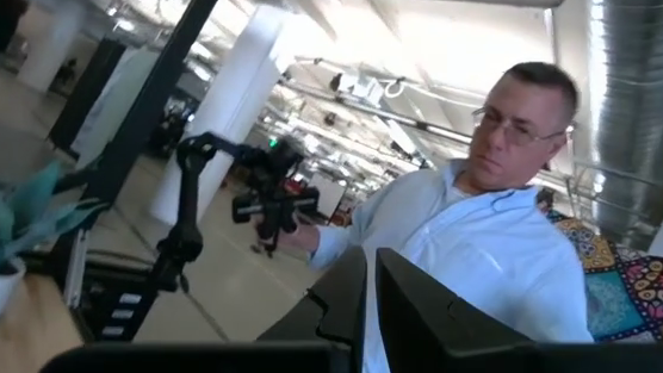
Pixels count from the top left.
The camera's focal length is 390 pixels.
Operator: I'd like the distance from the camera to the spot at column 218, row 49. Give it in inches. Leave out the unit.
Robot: 181.8
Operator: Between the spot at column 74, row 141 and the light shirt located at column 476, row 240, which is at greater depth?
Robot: spot at column 74, row 141
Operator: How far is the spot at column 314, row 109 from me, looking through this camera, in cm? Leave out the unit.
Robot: 541.3
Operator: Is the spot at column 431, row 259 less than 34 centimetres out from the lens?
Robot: No.
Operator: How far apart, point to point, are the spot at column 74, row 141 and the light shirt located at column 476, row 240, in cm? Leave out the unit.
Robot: 433.3
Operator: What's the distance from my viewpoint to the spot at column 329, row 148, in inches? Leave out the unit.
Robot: 212.1
